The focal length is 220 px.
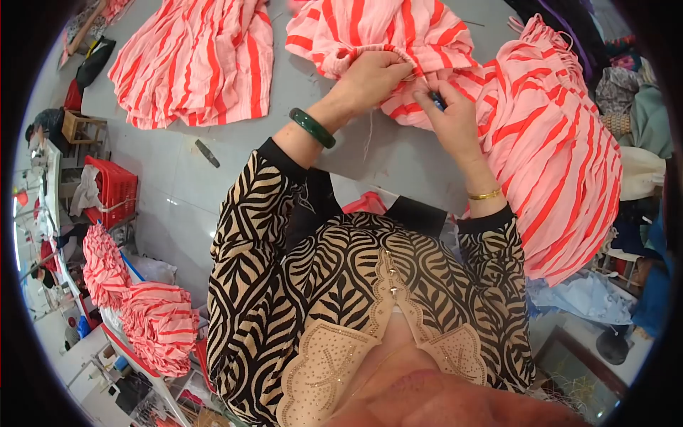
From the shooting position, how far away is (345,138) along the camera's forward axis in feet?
1.089

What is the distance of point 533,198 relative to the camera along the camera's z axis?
277 mm

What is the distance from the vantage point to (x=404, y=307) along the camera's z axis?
20.0 centimetres

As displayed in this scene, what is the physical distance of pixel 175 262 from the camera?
3.835 feet

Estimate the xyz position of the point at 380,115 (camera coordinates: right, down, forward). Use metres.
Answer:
(0.050, -0.144, 0.318)

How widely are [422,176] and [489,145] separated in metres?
0.135

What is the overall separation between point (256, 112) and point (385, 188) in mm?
245

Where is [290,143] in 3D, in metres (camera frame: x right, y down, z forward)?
(-0.063, -0.070, 0.225)

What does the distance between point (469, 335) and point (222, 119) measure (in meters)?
0.465

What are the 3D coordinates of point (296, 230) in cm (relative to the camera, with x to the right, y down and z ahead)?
(-12.2, 5.4, 49.7)

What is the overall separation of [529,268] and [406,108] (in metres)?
0.394

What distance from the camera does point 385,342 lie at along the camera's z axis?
0.167 metres

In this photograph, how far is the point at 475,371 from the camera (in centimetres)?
13.5

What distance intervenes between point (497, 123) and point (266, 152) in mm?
362

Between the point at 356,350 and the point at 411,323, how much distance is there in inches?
2.52

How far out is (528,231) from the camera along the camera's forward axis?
0.303 metres

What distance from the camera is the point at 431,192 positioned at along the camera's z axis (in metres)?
0.344

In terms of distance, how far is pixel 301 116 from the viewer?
0.232m
